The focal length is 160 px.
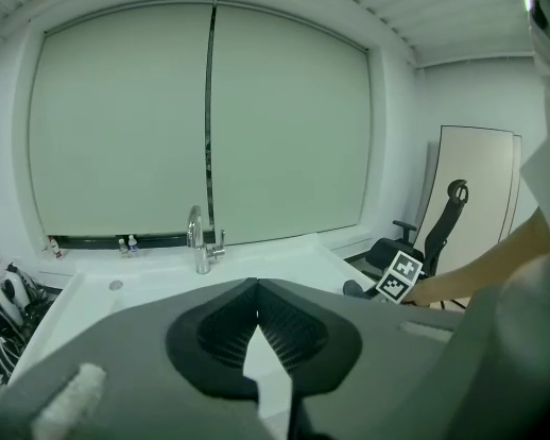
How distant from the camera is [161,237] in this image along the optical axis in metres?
1.060

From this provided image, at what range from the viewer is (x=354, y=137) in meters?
1.436

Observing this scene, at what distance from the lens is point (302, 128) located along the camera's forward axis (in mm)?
1196

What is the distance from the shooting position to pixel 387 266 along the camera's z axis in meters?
1.130

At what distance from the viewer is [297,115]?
114.4 centimetres

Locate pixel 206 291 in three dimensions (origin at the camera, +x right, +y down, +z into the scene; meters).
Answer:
(-0.040, 0.045, 0.089)

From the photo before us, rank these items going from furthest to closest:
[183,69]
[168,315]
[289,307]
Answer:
1. [183,69]
2. [289,307]
3. [168,315]

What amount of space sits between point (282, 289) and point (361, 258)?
77.67 inches

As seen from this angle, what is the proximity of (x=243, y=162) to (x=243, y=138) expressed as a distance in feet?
0.574

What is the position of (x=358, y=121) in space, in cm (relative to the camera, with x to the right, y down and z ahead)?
(88.9, -97.8, 139.3)

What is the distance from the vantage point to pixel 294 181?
1340mm

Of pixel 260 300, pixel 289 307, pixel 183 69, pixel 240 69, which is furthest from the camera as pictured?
pixel 240 69

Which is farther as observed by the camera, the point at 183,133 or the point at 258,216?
the point at 258,216

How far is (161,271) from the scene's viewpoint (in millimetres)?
445

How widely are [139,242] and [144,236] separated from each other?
2.63 inches

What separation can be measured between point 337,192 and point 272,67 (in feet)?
4.191

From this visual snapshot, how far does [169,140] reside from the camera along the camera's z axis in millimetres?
860

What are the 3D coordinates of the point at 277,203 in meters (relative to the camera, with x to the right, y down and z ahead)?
(0.024, -0.140, 1.355)

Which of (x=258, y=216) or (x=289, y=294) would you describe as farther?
(x=258, y=216)

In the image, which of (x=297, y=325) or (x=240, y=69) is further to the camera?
(x=240, y=69)

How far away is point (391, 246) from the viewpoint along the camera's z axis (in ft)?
3.520

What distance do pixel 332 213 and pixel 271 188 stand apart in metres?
0.748

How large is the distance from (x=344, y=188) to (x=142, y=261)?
1707 mm
